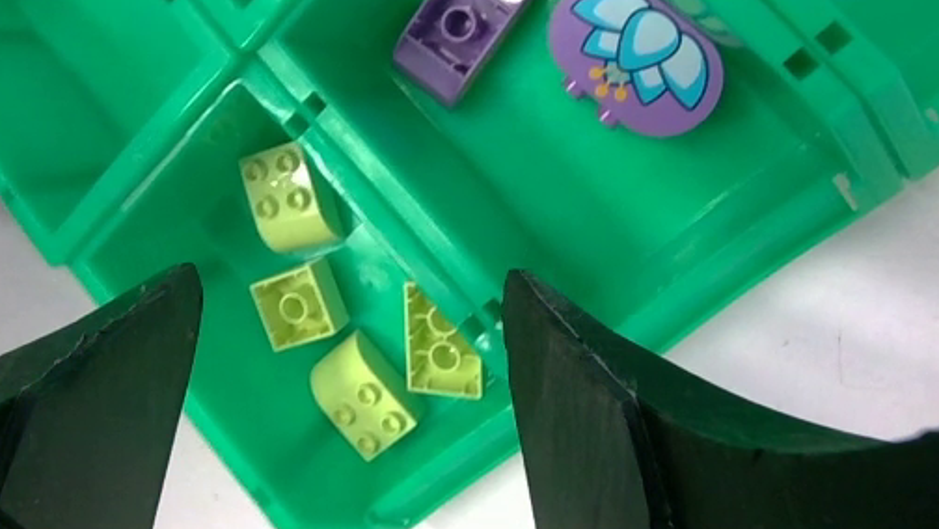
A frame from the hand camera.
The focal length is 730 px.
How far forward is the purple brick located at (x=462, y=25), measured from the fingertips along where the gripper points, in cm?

It's 15 cm.

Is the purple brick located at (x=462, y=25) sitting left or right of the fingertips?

For the purple brick located at (x=462, y=25), it's right.

